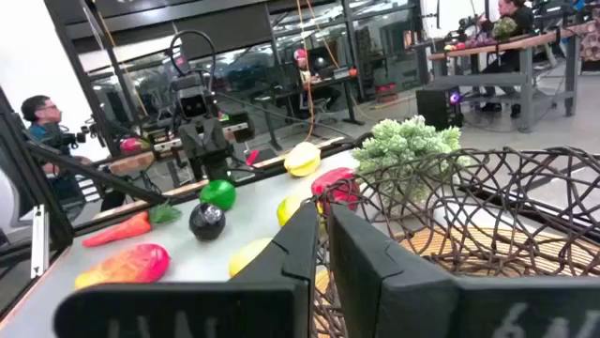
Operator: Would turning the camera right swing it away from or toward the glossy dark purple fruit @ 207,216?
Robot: Away from.
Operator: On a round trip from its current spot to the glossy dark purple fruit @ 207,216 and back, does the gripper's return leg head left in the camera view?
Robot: No.
